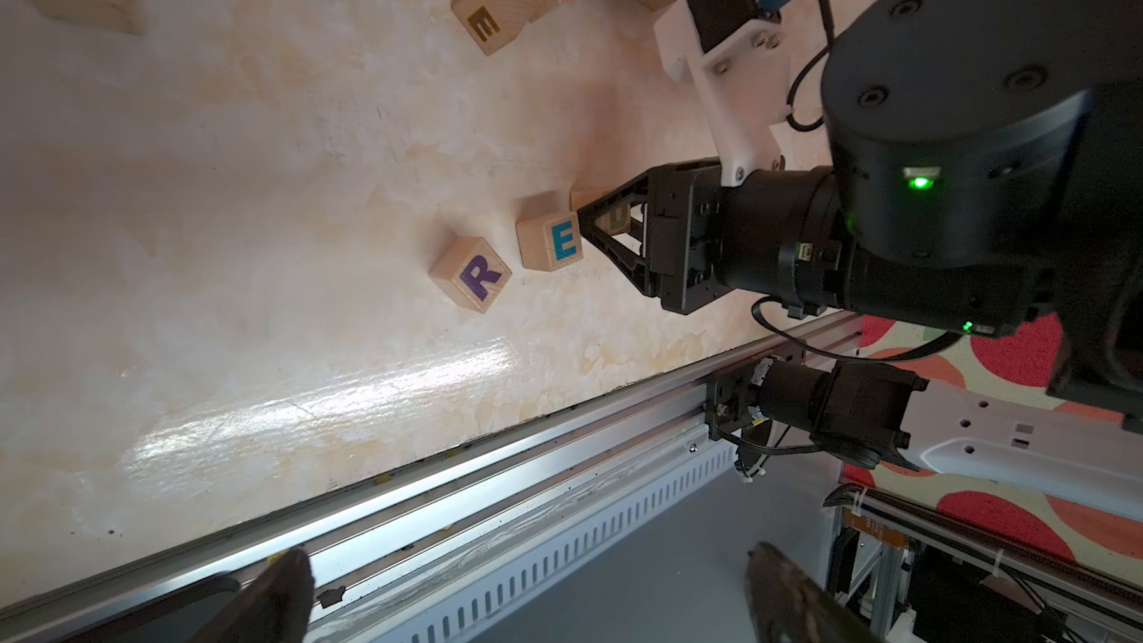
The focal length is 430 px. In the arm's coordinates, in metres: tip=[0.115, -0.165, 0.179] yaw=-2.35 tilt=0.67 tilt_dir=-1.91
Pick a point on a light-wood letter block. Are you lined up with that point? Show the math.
Light-wood letter block: at (549, 236)
Going straight down, the gripper lands at: (341, 371)
Error right in the picture ≈ 0.116 m
Error up in the picture ≈ 0.066 m
Picture right, in the arm's axes = (cos(yaw), sin(yaw)) = (cos(-2.35), sin(-2.35)) = (-0.703, -0.711)
Picture up, in the arm's axes = (-sin(yaw), cos(yaw)) = (0.711, -0.703)
Move = error right × picture right + error up × picture up = 0.116 × (-0.703, -0.711) + 0.066 × (0.711, -0.703) = (-0.035, -0.129) m
New position = tip + move = (0.115, -0.165) + (-0.035, -0.129) = (0.080, -0.294) m
Length of the move = √((-0.035)² + (-0.129)²) = 0.134 m
Lined up (within 0.02 m)? 0.134 ≥ 0.02, so no
